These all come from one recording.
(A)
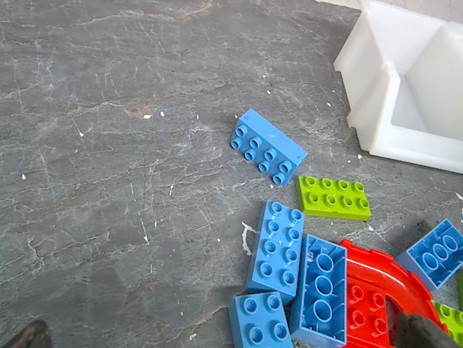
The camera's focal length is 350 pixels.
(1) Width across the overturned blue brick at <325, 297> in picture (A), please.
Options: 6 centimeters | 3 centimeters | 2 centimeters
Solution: 3 centimeters
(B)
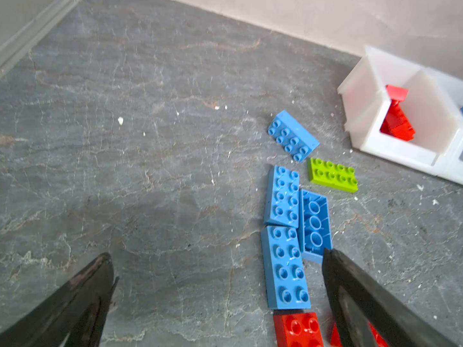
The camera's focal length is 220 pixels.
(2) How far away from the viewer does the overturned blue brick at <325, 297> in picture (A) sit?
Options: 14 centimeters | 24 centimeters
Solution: 24 centimeters
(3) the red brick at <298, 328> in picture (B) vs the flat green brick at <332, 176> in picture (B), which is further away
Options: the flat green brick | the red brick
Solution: the flat green brick
